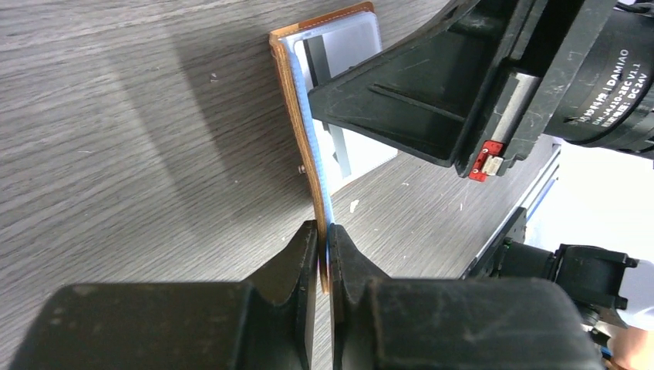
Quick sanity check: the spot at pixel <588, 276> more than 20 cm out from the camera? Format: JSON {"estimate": true}
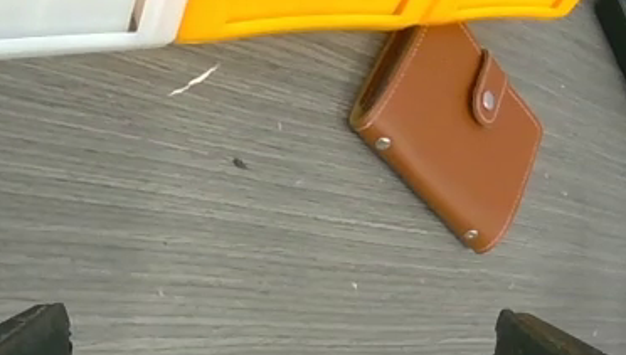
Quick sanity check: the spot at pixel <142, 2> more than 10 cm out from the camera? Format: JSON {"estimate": true}
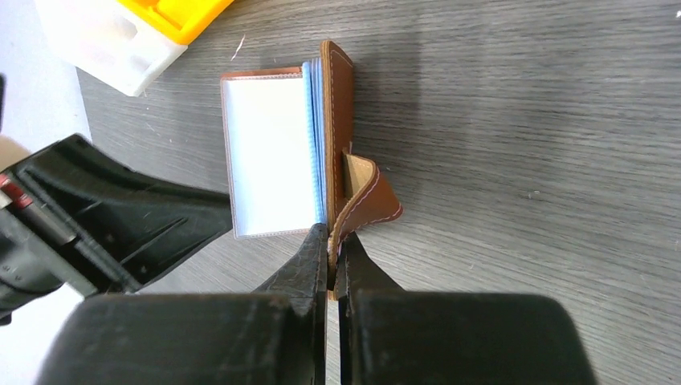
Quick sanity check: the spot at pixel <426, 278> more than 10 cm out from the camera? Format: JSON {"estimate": true}
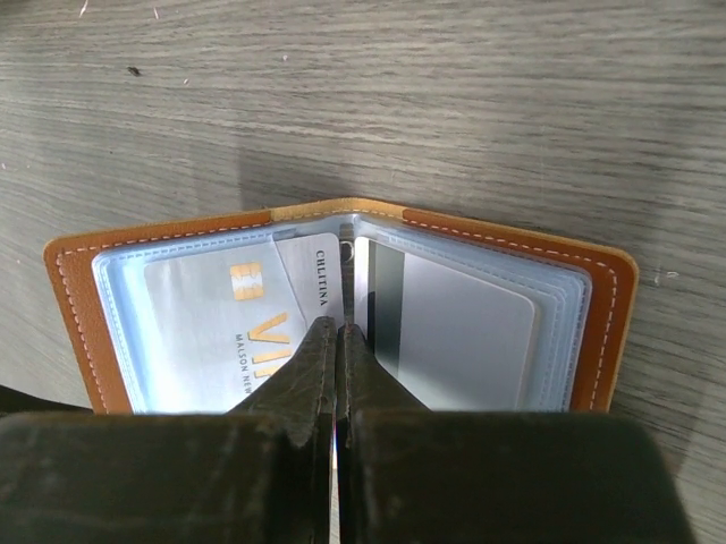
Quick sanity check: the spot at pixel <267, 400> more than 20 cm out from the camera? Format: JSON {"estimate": false}
